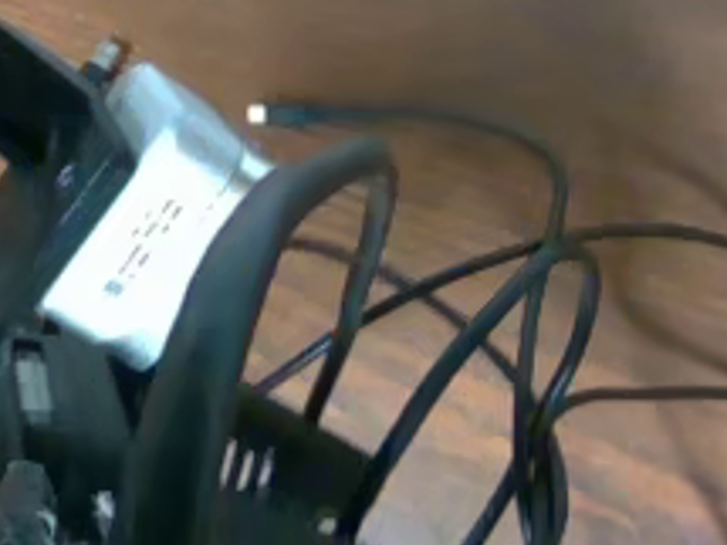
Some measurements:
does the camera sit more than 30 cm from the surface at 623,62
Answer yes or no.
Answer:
yes
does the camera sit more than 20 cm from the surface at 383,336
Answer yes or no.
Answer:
yes
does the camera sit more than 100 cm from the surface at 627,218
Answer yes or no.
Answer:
no
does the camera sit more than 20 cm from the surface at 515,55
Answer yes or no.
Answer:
yes
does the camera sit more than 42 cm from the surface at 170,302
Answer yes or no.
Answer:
no
